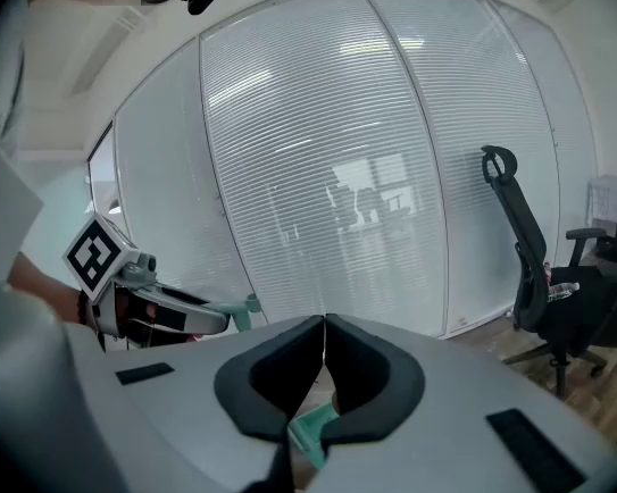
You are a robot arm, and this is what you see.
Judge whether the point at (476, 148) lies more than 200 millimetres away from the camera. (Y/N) Y
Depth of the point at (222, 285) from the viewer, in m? I'd estimate 1.024 metres.
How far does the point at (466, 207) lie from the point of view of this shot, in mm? Looks like 624 millimetres.
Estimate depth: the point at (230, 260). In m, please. Looks like 0.954 metres.
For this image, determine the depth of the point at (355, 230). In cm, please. 77.5 centimetres from the camera.
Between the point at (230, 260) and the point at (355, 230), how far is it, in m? I get 0.706 metres.
